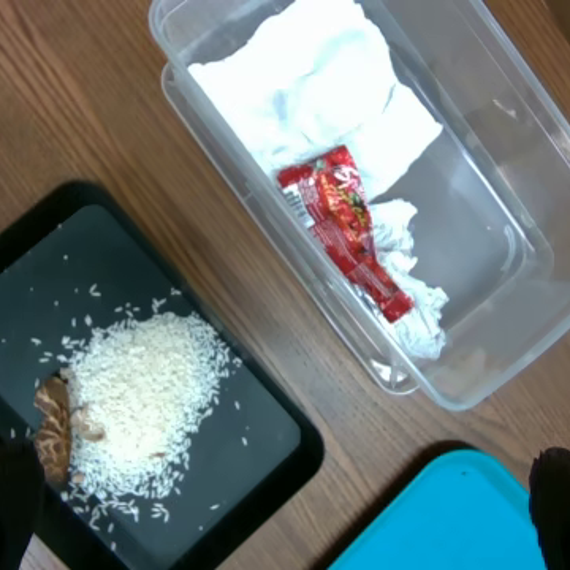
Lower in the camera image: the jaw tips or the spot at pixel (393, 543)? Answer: the spot at pixel (393, 543)
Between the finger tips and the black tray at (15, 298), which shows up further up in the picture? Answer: the black tray at (15, 298)
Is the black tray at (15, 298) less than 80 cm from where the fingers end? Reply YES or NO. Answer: YES
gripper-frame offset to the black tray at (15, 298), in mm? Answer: left 203 mm, down 100 mm, forward 263 mm
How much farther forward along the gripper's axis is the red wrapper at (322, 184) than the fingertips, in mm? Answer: 301 mm
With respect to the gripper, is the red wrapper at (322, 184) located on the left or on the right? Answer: right
